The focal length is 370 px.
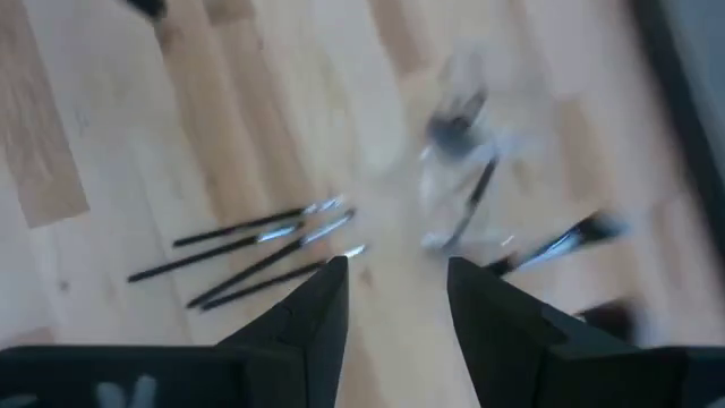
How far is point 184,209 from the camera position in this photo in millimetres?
290

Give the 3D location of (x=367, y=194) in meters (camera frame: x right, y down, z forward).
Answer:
(0.004, -0.009, 0.303)

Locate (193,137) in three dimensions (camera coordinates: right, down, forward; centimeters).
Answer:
(-13.6, -5.4, 29.3)

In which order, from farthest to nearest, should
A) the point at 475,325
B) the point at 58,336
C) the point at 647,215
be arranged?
the point at 647,215 > the point at 58,336 > the point at 475,325

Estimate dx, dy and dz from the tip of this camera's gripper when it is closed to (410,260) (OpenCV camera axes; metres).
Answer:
(0.028, 0.026, 0.195)

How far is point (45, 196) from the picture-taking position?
281 mm

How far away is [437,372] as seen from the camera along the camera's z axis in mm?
302

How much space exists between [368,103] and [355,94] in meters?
0.013

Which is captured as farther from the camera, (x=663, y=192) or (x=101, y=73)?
(x=663, y=192)

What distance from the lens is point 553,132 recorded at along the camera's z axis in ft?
1.045

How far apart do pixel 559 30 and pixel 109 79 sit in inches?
14.94

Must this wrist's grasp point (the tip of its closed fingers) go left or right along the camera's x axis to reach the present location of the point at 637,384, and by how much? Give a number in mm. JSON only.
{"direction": "right", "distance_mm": 21}

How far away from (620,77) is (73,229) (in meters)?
0.475

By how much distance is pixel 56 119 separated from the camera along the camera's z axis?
11.19 inches

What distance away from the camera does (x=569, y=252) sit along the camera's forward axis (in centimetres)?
31.6

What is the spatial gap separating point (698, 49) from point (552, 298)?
10.05 inches

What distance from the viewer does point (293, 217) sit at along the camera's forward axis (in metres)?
0.297

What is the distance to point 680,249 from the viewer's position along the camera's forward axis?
1.065 ft

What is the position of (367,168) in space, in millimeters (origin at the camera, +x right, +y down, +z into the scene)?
(4, -31, 304)

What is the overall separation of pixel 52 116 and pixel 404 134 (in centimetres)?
27.8

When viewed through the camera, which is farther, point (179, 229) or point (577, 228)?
point (577, 228)

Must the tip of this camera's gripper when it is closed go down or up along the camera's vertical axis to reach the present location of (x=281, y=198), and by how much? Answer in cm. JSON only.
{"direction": "up", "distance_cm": 2.4}

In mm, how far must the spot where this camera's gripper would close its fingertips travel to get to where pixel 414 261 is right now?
199

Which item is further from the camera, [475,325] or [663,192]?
[663,192]

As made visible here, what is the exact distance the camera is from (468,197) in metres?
0.310

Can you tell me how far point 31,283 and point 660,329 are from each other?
518 millimetres

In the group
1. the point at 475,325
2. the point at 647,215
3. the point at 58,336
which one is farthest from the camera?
the point at 647,215
